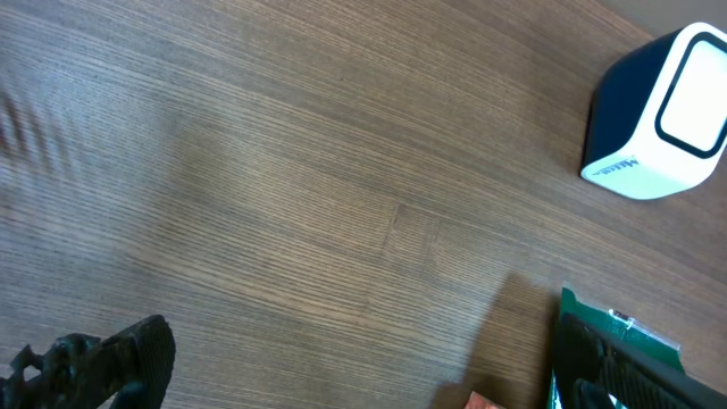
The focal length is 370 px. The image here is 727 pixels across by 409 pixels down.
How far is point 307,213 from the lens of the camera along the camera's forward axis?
0.857 ft

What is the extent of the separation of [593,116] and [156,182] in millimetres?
369

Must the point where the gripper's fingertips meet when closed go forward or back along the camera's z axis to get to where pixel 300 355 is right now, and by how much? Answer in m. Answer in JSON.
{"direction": "forward", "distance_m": 0.151}

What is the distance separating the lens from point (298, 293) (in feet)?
0.825

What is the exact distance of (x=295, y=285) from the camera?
0.252m

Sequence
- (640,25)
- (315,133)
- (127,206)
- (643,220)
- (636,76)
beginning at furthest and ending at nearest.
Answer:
(640,25), (643,220), (636,76), (315,133), (127,206)

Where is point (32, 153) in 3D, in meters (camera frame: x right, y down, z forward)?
(-0.198, -0.031, 0.218)

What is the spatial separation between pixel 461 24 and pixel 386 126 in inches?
4.93

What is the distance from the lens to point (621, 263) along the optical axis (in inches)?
13.40

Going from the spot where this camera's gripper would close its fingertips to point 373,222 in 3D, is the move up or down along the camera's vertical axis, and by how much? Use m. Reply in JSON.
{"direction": "up", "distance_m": 0.021}

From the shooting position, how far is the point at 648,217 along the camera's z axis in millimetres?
358

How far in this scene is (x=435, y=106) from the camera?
30.5 centimetres

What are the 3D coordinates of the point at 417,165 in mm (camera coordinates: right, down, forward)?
(42, -32, 292)

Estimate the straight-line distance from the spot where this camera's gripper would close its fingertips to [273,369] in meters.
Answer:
0.173

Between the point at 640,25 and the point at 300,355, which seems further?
the point at 640,25

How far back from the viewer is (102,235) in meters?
0.223

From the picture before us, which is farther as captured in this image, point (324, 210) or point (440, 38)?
point (440, 38)

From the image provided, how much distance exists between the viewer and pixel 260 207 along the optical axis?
0.828 ft

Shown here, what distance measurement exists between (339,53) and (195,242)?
6.85 inches

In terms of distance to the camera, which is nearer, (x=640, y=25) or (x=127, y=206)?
(x=127, y=206)

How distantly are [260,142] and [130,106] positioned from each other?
8.5 centimetres

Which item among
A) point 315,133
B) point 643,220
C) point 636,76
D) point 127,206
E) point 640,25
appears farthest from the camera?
point 640,25

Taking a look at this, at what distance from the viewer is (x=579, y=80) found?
357mm

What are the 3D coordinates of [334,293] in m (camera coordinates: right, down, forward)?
(-0.021, 0.062, 0.259)

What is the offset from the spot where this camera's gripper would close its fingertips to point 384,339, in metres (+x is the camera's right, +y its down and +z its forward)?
(0.015, 0.062, 0.169)

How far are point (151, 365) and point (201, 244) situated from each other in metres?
0.165

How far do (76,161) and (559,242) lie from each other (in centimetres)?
36.6
